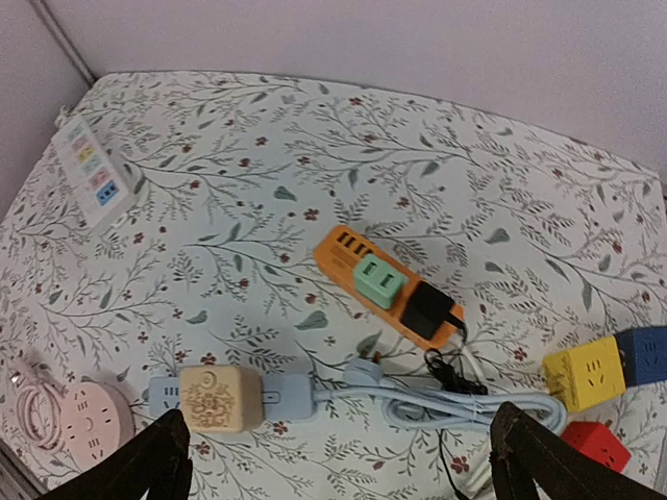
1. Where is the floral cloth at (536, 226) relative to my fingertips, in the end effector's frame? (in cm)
right 24cm / down 5cm / forward 29cm
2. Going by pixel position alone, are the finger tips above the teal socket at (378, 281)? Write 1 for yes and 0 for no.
0
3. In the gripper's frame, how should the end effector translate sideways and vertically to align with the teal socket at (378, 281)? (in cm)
right 4cm / down 6cm
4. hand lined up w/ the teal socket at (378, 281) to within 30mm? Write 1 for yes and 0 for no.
0
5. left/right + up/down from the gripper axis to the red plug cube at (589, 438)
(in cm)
right 22cm / down 16cm
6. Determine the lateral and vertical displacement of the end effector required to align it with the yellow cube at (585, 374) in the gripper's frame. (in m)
right 0.22m / down 0.12m
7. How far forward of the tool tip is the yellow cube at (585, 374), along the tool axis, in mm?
116mm
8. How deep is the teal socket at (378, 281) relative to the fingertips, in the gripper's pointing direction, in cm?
19cm
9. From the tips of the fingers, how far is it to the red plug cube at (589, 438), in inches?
11in
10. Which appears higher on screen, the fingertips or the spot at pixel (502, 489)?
the fingertips
